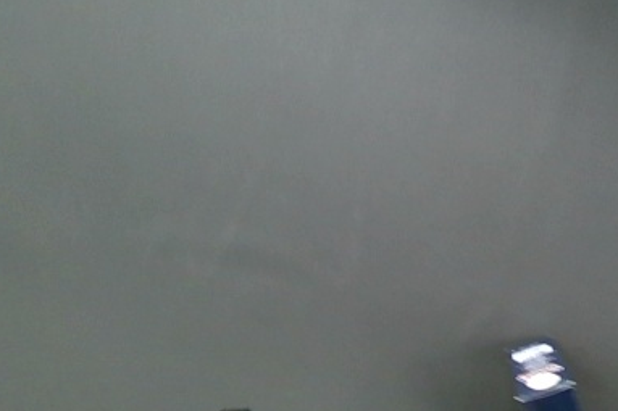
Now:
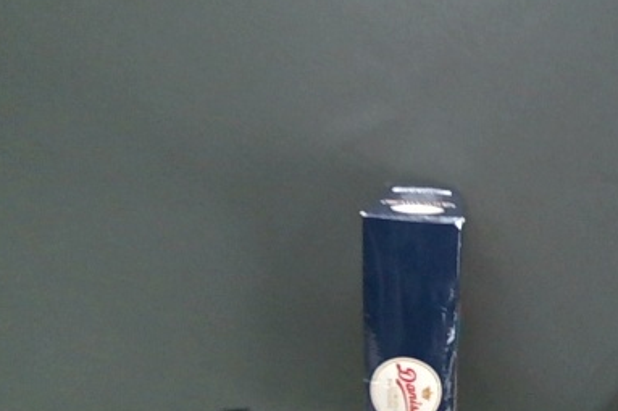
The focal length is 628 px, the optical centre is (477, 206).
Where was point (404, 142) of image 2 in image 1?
[508, 320]
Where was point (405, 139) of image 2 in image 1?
[508, 318]
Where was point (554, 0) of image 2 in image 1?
[564, 208]
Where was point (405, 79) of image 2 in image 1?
[495, 285]
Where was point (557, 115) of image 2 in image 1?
[592, 269]
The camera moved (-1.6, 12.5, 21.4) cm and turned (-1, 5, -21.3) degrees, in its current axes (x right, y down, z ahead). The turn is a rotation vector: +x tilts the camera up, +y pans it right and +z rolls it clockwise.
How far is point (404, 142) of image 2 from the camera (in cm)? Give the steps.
Same point in image 1: (508, 320)
Lens distortion: small
With the camera's turn undone = (508, 320) rotated by (1, -5, 21.3) degrees = (413, 303)
Parallax in y = 303 - 142 = 161 px
Pixels from centre = 303 - 206 = 97 px
Depth = (focal length × move down - pixels from centre × move ahead) / parallax = (628 × 12.5 - 97 × 21.4) / 161 = (7850 - 2075.8) / 161 = 5774.2 / 161 = 35.9 cm
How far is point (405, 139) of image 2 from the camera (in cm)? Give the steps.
Same point in image 1: (508, 318)
Lens distortion: small
With the camera's turn undone = (508, 318) rotated by (1, -5, 21.3) degrees = (414, 301)
Parallax in y = 301 - 139 = 162 px
Pixels from centre = 301 - 206 = 95 px
Depth = (focal length × move down - pixels from centre × move ahead) / parallax = (628 × 12.5 - 95 × 21.4) / 162 = (7850 - 2033) / 162 = 5817 / 162 = 35.9 cm
